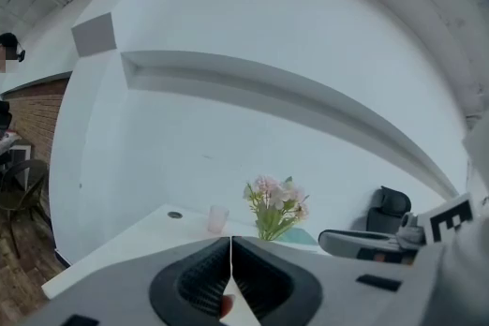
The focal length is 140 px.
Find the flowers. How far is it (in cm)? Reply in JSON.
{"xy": [276, 200], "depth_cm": 26.4}
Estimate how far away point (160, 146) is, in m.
0.688
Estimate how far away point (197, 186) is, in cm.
68.7
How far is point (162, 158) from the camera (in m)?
0.689
